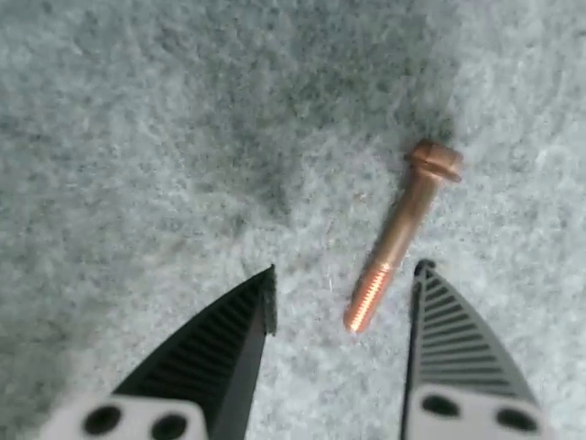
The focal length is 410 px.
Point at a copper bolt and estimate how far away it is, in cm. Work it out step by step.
Pixel: (403, 233)
Endpoints: (352, 293), (445, 147)
Size in pixels = √((445 - 352)² + (293 - 147)²) = 173 px
Physical size ≈ 6.2 cm
Distance = focal length · physical size / size in pixels = 410 · 6.2 / 173 = 14.7 cm
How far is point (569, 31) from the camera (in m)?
0.151
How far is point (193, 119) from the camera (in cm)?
12.5
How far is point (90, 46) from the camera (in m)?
0.112
